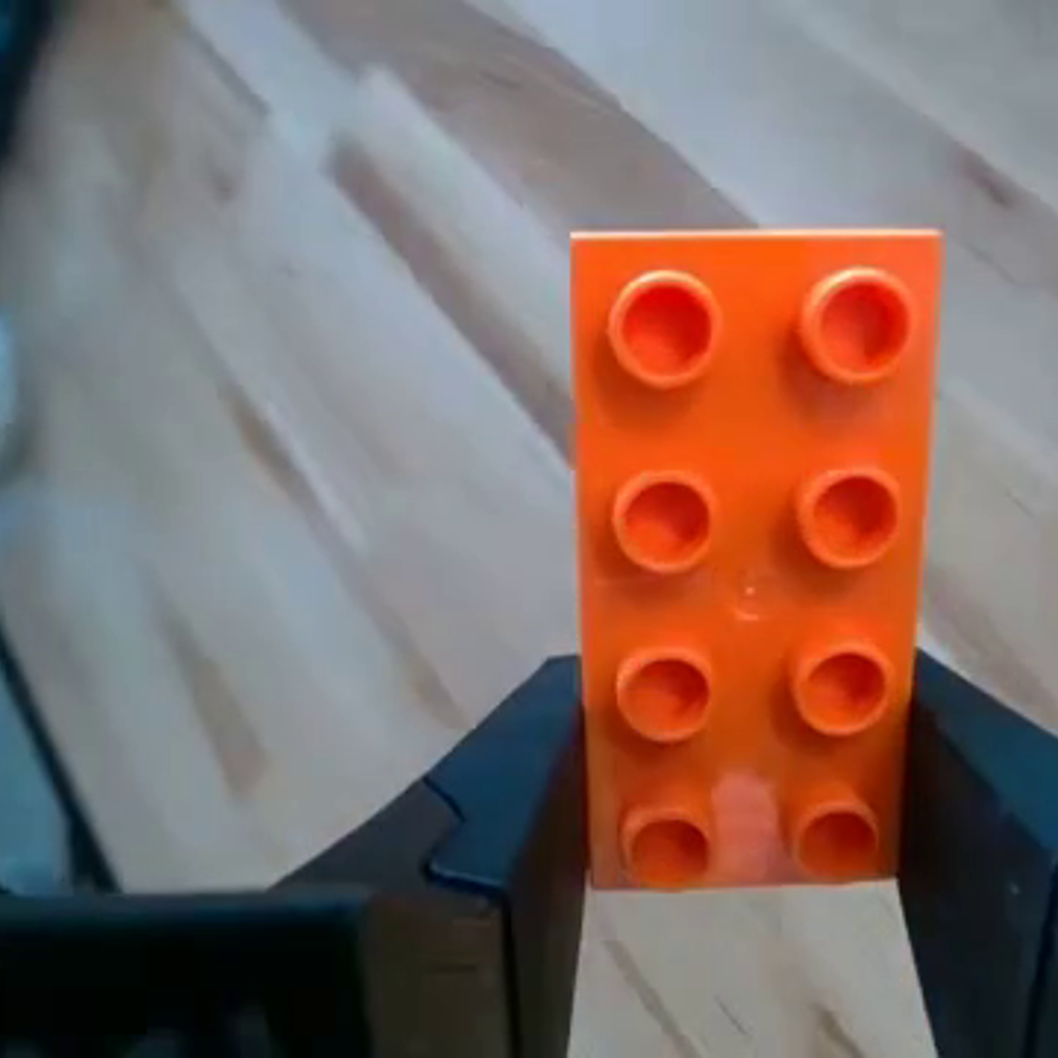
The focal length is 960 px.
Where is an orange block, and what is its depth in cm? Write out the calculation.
Position in the image: (756, 553)
Edge pixels: (756, 230), (756, 886)
Span in the image = 886 − 230 = 656 px
Physical span ≈ 6.1 cm
Depth = focal length × physical span ÷ span in the image = 960 × 6.1 ÷ 656 = 8.9 cm
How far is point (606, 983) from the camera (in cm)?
28.2
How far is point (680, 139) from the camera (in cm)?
26.9
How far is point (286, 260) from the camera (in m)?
0.367
